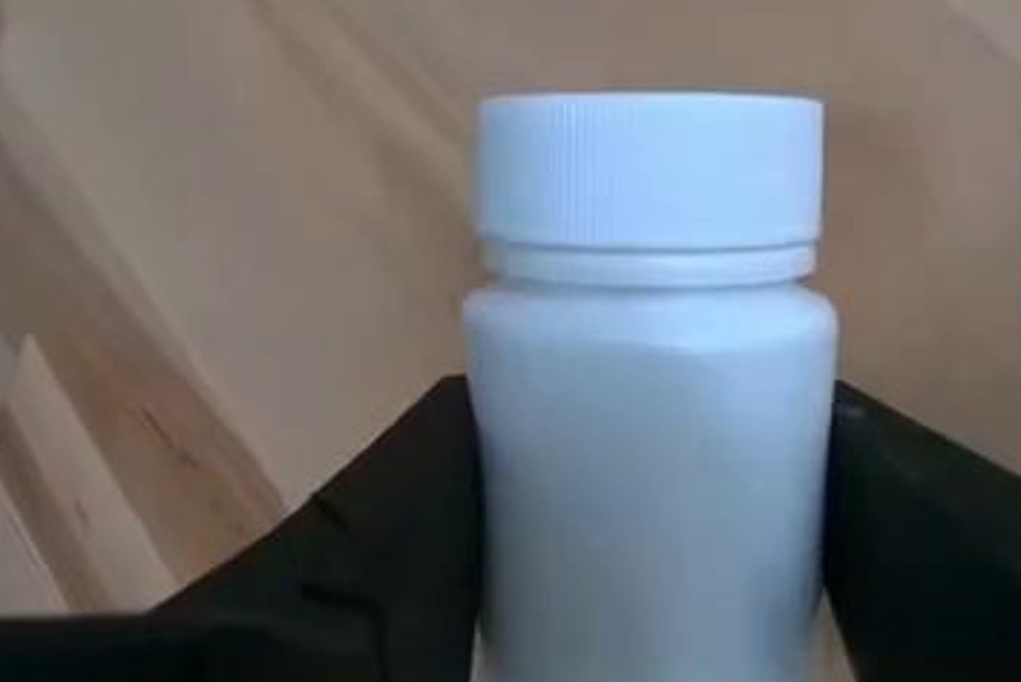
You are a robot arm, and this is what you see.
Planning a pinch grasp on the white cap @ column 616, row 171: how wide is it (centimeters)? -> About 1.3cm
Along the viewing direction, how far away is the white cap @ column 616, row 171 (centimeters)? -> About 8.0cm
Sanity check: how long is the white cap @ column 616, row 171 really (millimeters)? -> About 32mm
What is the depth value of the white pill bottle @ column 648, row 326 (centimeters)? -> About 8.0cm
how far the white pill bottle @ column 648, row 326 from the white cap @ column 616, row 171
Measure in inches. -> About 0.5in
